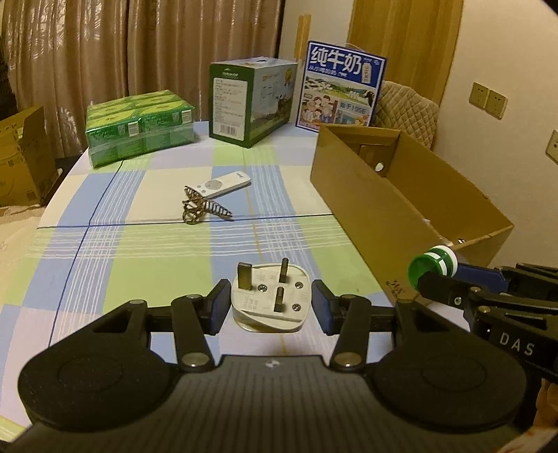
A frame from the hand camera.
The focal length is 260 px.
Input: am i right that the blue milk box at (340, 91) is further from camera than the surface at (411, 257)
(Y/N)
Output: Y
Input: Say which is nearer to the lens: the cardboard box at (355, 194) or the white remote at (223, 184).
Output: The cardboard box
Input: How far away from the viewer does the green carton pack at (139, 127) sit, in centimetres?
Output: 50.1cm
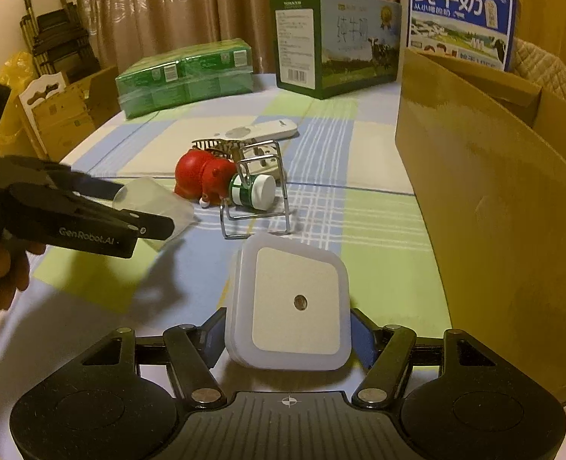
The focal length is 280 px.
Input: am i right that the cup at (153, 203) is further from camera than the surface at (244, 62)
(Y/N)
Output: N
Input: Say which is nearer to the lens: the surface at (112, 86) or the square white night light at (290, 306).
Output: The square white night light at (290, 306)
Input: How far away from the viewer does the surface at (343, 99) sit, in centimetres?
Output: 46.2cm
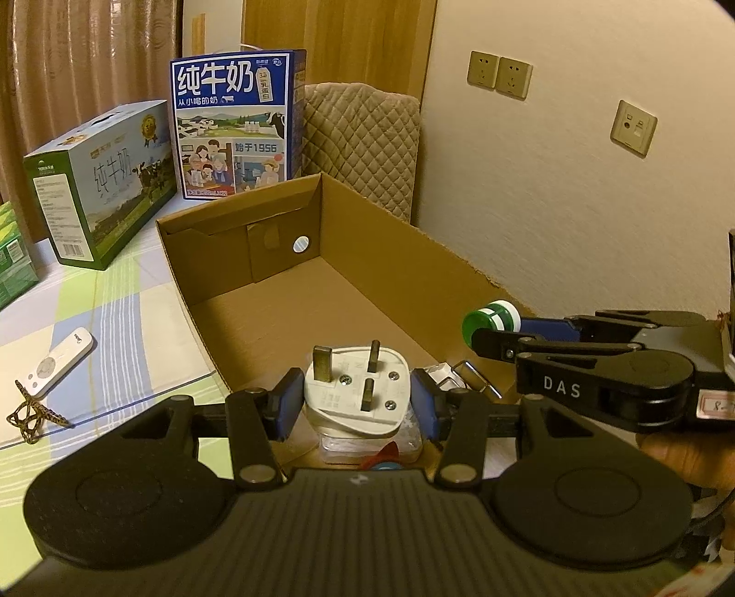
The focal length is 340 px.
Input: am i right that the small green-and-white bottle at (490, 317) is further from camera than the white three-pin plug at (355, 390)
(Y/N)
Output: Y
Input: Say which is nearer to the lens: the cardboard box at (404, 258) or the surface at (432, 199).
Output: The cardboard box at (404, 258)
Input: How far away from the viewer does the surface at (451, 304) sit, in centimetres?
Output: 31.8cm
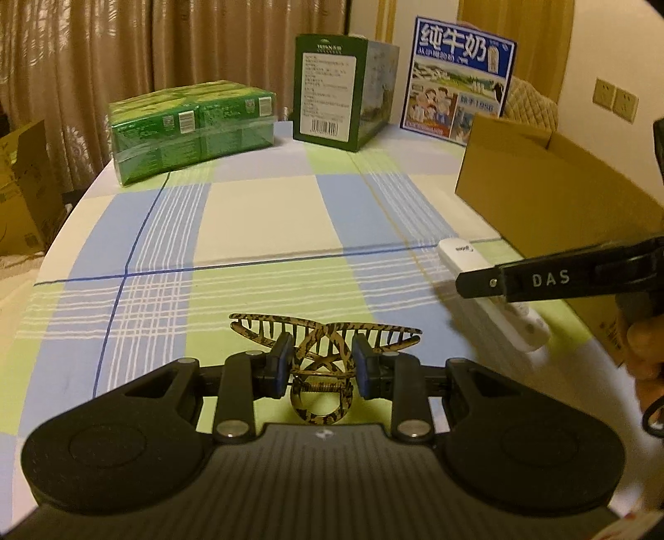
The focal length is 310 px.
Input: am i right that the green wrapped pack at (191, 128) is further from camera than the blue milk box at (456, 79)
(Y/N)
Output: N
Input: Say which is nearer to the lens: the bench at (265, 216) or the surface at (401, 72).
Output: The bench at (265, 216)
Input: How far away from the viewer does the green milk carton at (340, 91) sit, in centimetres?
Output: 44.8cm
